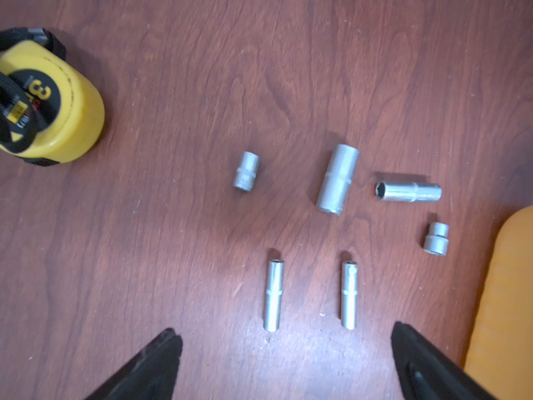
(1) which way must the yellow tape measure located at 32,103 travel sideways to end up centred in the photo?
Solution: right
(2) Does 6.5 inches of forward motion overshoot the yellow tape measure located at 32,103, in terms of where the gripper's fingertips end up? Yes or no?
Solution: yes
